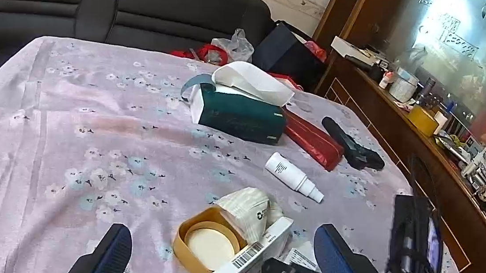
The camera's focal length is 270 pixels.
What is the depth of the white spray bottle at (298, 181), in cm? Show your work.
True span ≈ 10.2 cm
Endpoints: (268, 158), (322, 200)
Span in the image = √((322 - 268)² + (200 - 158)²) = 68 px
Depth = focal length · true span / span in the image = 270 · 10.2 / 68 = 40.5 cm
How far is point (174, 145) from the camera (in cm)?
37.6
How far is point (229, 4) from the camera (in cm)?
129.4
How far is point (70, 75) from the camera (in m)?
0.413
